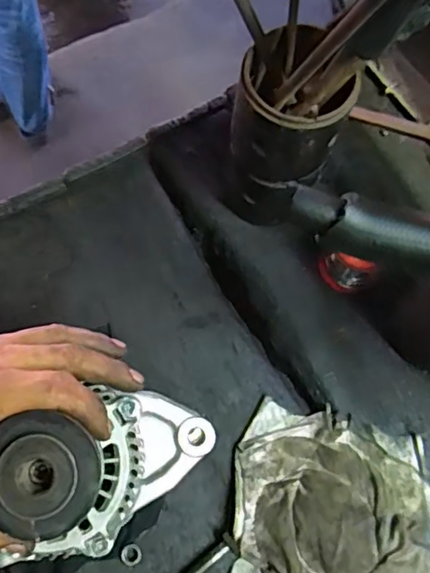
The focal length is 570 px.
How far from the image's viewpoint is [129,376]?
14.45 inches

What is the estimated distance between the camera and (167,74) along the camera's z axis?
1490 millimetres

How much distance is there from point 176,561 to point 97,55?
139.0 centimetres

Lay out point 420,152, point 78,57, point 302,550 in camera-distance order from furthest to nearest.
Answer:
point 78,57, point 420,152, point 302,550

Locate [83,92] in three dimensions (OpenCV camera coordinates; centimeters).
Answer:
(-34.4, -50.8, 146.8)

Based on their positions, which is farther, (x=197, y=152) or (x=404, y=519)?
(x=197, y=152)

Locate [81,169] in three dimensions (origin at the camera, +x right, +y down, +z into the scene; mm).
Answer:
(-126, -111, 531)

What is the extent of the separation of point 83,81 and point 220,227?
1118 millimetres

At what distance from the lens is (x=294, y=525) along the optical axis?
0.443 metres

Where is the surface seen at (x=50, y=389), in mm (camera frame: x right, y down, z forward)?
(-94, 58, 322)

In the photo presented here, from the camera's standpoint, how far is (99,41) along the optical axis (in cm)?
153.5

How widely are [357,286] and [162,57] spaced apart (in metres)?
1.202

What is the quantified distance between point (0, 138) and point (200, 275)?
105.5cm

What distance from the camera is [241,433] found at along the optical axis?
1.564 ft

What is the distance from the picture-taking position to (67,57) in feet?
4.935

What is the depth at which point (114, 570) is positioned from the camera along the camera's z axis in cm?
43.9

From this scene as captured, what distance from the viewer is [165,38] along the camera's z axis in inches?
60.03

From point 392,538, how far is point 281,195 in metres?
0.278

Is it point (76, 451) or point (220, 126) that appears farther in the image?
point (220, 126)

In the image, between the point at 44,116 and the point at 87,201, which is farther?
the point at 44,116

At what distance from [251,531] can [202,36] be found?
1363 millimetres

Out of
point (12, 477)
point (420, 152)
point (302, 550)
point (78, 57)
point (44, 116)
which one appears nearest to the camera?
point (12, 477)

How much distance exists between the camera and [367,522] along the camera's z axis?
0.444m
